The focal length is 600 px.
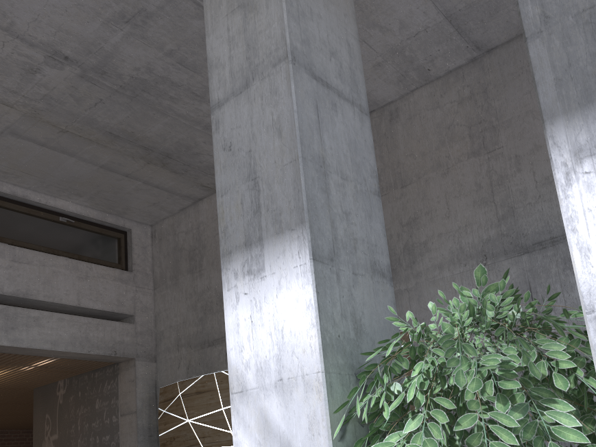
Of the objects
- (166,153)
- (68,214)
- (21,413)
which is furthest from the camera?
(21,413)

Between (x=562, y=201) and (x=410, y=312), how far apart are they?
51 cm

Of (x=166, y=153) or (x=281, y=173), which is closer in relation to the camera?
(x=281, y=173)

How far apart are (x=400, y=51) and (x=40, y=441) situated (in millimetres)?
7122

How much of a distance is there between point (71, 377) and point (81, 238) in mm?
2106

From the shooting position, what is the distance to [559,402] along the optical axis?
4.43 feet

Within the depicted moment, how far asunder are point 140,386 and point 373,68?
180 inches

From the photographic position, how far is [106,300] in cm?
736

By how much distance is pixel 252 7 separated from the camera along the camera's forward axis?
93.4 inches

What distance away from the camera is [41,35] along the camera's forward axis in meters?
4.95

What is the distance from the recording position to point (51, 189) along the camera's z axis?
7159mm

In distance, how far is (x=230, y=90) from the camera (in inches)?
92.3

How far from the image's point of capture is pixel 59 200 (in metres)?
7.36

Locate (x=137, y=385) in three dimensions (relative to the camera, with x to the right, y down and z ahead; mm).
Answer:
(-1995, 1997, 7255)

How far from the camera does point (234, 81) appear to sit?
2.34 metres

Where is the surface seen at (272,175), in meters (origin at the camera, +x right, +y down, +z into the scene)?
(-0.09, -0.16, 2.09)

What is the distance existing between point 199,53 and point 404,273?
2612mm

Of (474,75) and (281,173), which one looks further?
(474,75)

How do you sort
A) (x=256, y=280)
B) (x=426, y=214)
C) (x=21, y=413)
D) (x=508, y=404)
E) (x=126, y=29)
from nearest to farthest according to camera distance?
(x=508, y=404) → (x=256, y=280) → (x=126, y=29) → (x=426, y=214) → (x=21, y=413)

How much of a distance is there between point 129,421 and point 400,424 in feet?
20.5

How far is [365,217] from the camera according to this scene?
7.36ft

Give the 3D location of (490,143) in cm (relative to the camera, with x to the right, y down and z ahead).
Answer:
(167, -68, 539)

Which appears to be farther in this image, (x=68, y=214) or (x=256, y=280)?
(x=68, y=214)
